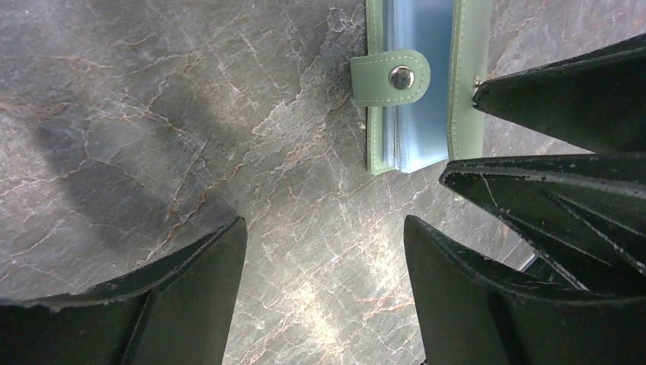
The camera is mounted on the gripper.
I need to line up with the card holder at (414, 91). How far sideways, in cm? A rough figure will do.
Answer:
4cm to the right
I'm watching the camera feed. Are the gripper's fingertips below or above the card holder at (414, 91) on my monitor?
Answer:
below
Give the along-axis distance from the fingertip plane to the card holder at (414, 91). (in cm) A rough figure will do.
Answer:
~3cm
